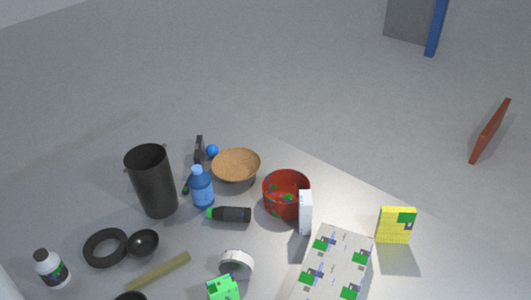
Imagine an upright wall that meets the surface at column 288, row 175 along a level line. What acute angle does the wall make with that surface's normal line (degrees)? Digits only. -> 88
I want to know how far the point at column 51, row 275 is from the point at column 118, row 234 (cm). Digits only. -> 18.1
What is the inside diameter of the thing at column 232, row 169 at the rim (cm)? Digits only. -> 15.2
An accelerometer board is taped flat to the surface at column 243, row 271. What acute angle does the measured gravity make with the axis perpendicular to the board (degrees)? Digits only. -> 90
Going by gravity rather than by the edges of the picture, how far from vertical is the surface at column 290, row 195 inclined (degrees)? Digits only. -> 90
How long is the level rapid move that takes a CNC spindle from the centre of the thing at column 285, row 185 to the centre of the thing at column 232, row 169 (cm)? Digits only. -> 19.6
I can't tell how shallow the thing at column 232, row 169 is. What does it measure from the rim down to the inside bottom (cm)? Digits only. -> 4.0
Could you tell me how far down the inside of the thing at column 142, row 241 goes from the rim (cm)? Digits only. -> 2.9
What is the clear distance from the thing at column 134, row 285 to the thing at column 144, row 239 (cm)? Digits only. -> 3.9
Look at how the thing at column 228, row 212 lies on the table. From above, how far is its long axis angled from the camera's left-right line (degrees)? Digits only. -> 7
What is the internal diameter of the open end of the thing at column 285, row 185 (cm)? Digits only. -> 13.2
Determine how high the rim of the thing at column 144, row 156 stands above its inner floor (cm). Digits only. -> 18.8
